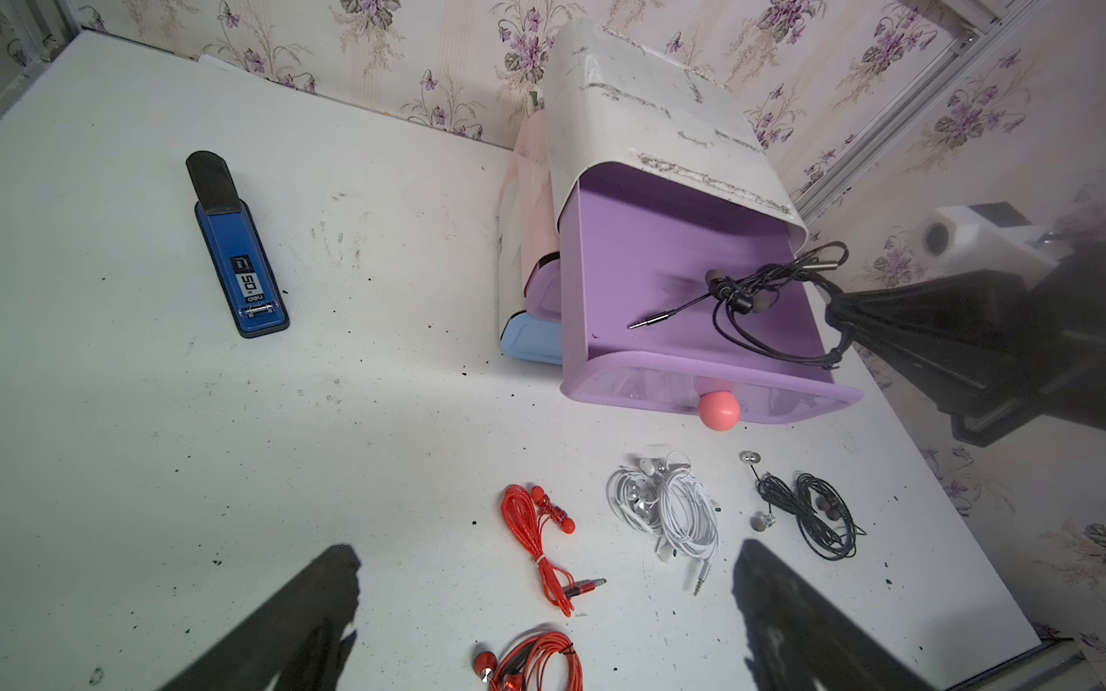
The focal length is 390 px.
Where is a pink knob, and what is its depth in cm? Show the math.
Location: (720, 409)
Opposite edges: (698, 411), (740, 411)
Apparent size = 740 − 698 = 42 px
True size ≈ 2.4 cm
Distance from the camera = focal length × true size ÷ apparent size = 390 × 2.4 ÷ 42 = 22.3 cm
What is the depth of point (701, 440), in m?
0.447
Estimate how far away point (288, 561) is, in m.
0.259
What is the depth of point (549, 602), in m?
0.303
